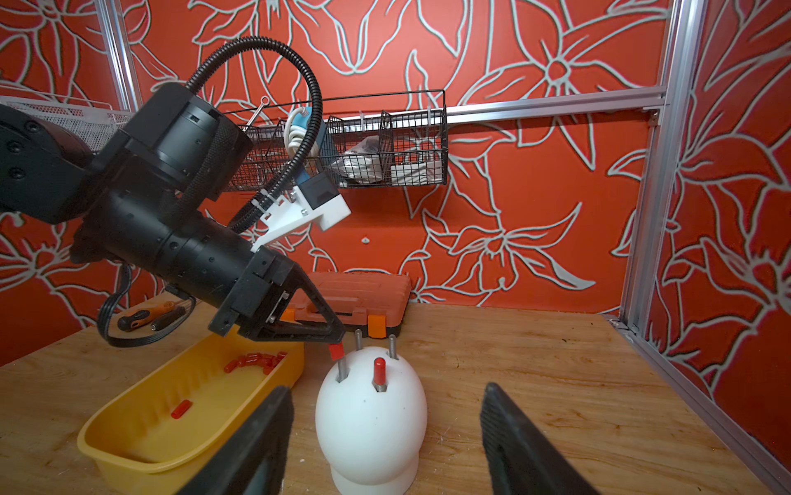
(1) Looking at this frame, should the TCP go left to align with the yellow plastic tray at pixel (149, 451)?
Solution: yes
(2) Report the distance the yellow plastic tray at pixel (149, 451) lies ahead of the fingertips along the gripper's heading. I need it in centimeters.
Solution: 12.9 centimeters
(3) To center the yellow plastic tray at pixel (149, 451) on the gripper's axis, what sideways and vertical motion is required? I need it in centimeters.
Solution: left 28.9 centimeters, down 27.4 centimeters
